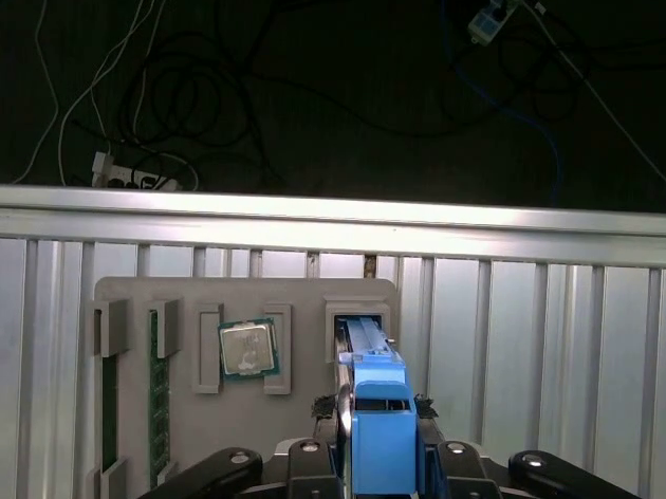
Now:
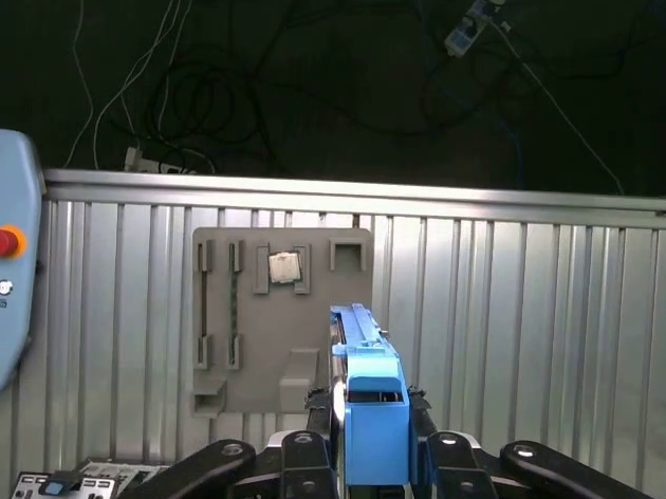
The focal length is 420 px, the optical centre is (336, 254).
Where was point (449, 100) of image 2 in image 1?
[474, 96]
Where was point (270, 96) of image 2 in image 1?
[262, 92]
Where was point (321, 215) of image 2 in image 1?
[311, 255]
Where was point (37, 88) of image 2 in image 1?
out of view
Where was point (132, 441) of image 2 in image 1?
out of view
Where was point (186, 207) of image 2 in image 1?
[86, 243]
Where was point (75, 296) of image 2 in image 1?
out of view
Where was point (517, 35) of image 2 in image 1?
[553, 18]
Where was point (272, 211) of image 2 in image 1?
[228, 250]
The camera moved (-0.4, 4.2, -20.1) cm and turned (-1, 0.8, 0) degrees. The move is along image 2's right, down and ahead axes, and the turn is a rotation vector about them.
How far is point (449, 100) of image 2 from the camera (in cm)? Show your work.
Same point in image 1: (474, 96)
Lens distortion: small
Corrected for the turn = (474, 96) rotated by (1, -0.8, 0) degrees = (468, 88)
Disparity in x = 468 - 449 = 19 px
Pixels from centre = 468 - 336 = 132 px
Depth = (focal length · move right - pixels from centre · move ahead) / disparity = (420 · (-0.4) - 132 · (-20.1)) / 19 = (-168 - (-2653.2)) / 19 = 2485.2 / 19 = 130.8 cm
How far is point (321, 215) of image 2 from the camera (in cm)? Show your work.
Same point in image 1: (311, 255)
Lens distortion: small
Corrected for the turn = (311, 255) rotated by (1, -0.8, 0) degrees = (305, 248)
Disparity in y = 248 - 215 = 33 px
Pixels from centre = 248 - 254 = -6 px
Depth = (focal length · move down - pixels from centre · move ahead) / disparity = (420 · 4.2 - (-6) · (-20.1)) / 33 = (1764 - 120.6) / 33 = 1643.4 / 33 = 49.8 cm
